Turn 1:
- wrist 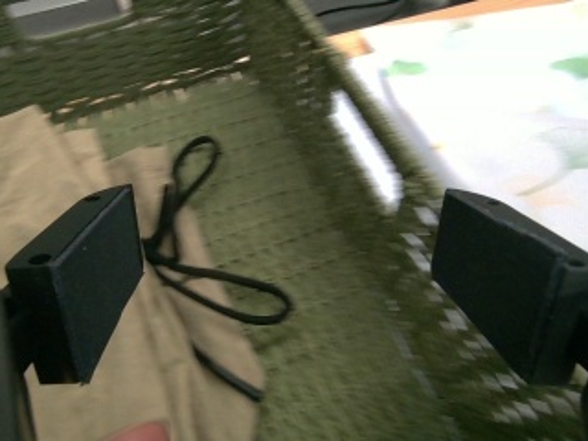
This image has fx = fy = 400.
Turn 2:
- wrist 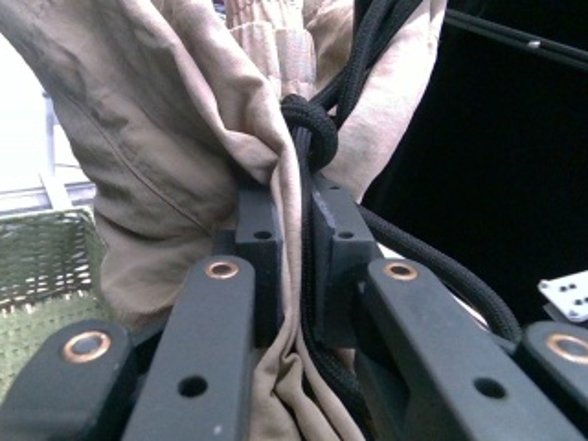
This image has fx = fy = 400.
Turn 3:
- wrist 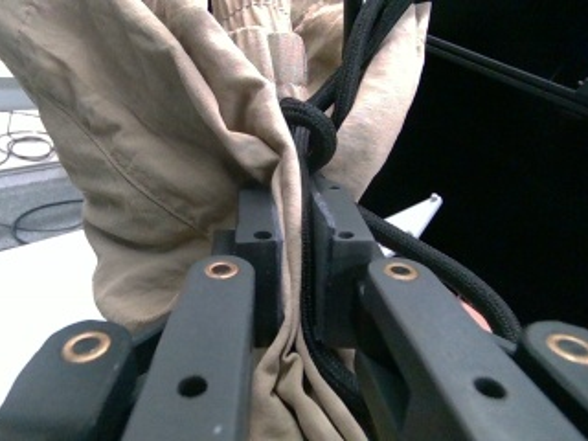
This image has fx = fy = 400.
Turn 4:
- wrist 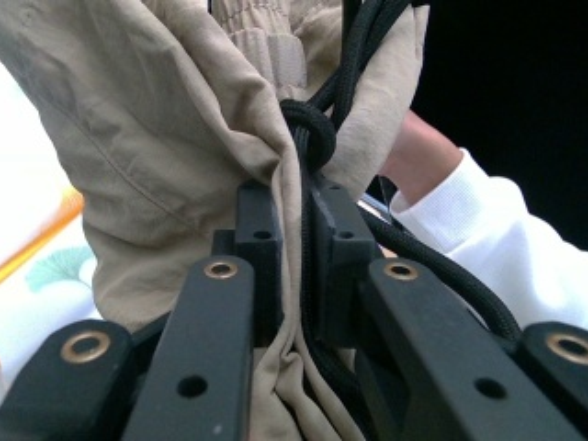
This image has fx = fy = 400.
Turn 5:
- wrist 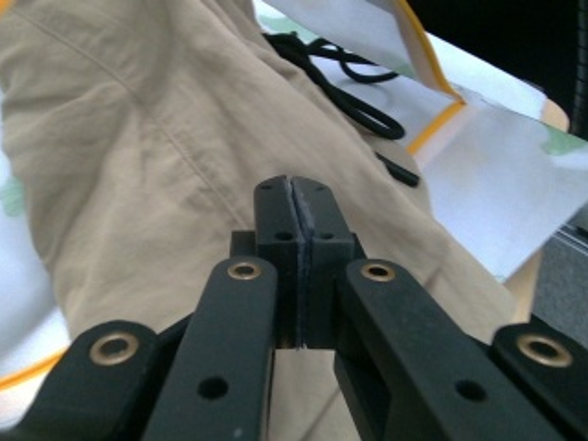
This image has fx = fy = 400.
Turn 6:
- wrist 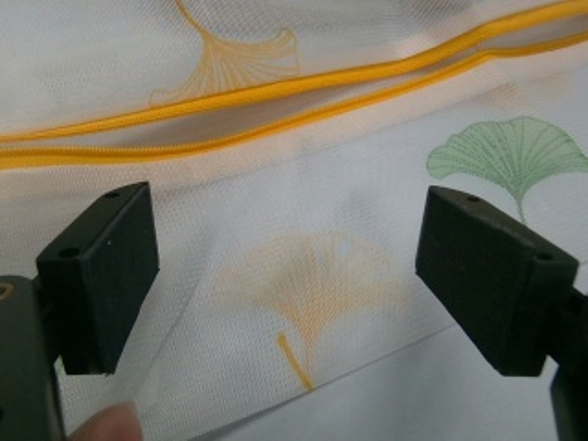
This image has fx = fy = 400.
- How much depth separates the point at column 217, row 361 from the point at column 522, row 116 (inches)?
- 2.1 inches
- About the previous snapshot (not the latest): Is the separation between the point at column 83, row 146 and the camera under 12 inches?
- Yes
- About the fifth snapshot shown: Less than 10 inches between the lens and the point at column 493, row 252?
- Yes
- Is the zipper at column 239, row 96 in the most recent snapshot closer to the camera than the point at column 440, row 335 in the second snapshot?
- No
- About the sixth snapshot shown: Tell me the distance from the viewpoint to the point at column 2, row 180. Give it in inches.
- 4.4 inches
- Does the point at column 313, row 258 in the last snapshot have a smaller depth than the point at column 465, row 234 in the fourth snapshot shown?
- Yes
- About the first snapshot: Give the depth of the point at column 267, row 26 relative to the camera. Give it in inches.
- 11.4 inches
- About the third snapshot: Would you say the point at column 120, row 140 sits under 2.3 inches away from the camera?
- No
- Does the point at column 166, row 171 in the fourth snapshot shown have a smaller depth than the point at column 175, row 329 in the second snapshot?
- No
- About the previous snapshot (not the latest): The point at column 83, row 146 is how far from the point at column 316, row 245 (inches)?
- 4.6 inches
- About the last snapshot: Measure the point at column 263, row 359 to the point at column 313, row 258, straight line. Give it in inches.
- 1.3 inches
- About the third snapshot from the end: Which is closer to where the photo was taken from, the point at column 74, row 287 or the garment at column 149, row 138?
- The garment at column 149, row 138
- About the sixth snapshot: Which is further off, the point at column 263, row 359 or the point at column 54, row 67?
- The point at column 54, row 67
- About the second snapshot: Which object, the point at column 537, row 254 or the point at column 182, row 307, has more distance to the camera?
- The point at column 537, row 254
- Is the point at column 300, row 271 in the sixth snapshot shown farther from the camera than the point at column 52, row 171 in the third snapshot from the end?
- No
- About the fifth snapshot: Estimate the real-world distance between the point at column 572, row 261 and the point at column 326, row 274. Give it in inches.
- 53.8 inches
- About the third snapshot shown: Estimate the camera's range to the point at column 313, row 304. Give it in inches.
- 3.8 inches
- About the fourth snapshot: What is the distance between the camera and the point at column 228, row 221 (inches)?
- 4.8 inches
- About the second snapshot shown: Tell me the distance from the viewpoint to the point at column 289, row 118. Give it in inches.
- 4.4 inches
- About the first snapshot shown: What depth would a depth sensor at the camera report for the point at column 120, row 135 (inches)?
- 12.5 inches
